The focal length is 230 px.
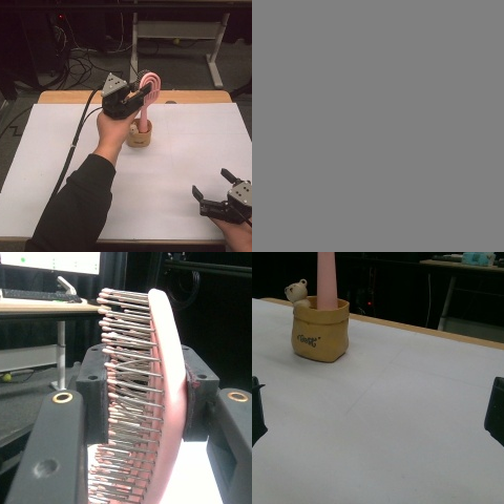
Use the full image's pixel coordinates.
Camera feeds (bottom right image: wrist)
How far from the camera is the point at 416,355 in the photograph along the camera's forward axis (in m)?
0.371

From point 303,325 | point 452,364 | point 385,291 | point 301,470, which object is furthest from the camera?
point 385,291

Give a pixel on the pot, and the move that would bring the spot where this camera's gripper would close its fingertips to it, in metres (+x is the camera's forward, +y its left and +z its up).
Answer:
(320, 335), offset (0.186, 0.074, 0.065)

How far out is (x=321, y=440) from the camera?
0.656ft

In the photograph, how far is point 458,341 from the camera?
1.428 ft

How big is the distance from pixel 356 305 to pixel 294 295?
1784mm

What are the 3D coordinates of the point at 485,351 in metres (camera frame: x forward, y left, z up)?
(0.403, -0.179, 0.045)

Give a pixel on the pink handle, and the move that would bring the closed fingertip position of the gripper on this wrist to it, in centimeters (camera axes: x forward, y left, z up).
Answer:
(327,278), offset (18.0, 6.4, 13.9)

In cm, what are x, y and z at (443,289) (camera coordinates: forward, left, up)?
(158.0, -43.5, 59.6)

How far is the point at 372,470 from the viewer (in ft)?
0.590

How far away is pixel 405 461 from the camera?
0.628 ft

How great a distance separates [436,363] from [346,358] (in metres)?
0.135

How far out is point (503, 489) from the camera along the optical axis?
0.588 ft

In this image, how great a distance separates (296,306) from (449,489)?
26.6 centimetres

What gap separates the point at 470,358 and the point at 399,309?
4.980 ft

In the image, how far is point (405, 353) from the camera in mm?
373

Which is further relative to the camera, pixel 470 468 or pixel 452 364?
pixel 452 364

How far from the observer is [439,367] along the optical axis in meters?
0.339

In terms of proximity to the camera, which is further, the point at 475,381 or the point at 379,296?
the point at 379,296
